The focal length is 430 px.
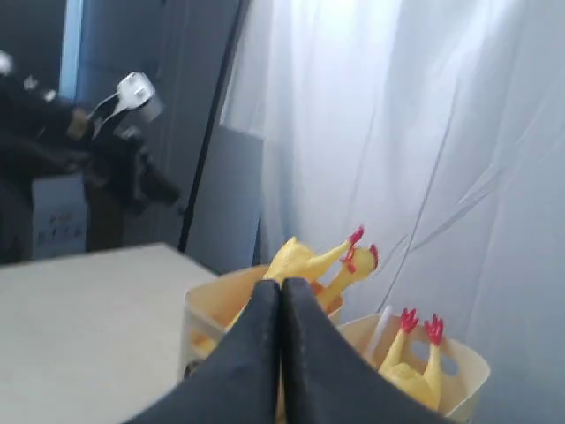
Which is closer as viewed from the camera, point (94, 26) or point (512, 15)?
point (512, 15)

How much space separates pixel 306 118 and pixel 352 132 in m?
0.151

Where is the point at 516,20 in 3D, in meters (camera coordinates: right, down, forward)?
(0.395, -0.289, 0.735)

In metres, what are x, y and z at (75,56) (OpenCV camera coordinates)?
(-0.921, -0.615, 1.964)

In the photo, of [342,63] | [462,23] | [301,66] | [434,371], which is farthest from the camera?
[301,66]

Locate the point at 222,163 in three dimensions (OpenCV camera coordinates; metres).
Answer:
(-0.197, -0.100, 1.466)

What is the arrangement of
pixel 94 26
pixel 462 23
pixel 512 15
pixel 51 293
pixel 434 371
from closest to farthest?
pixel 434 371, pixel 512 15, pixel 462 23, pixel 51 293, pixel 94 26

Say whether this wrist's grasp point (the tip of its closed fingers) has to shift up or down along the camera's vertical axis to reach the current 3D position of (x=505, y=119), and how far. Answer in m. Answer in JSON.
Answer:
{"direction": "up", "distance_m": 0.159}

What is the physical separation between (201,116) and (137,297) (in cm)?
97.3

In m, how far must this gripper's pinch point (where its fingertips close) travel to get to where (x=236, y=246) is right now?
1.361

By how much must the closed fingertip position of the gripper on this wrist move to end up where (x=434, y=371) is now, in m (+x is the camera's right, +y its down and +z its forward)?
(0.216, 0.218, 0.496)

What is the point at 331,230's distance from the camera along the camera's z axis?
1.051 meters

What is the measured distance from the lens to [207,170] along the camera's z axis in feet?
5.022

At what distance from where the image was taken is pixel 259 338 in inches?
3.35

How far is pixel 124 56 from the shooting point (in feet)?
6.773

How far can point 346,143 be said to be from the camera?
39.37 inches

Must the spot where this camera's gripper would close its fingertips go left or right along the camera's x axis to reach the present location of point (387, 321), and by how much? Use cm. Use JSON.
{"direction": "right", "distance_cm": 17.0}

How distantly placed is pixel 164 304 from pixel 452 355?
1.800ft

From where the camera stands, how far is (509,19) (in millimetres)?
742

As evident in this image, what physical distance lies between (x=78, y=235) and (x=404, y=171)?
1.393 m

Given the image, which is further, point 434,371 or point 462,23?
point 462,23

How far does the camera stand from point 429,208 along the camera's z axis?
86.6 cm

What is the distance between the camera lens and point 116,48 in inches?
82.63

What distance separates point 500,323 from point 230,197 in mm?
892

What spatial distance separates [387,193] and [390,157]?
75mm

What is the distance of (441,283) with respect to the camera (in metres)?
0.858

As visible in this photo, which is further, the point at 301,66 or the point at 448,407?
the point at 301,66
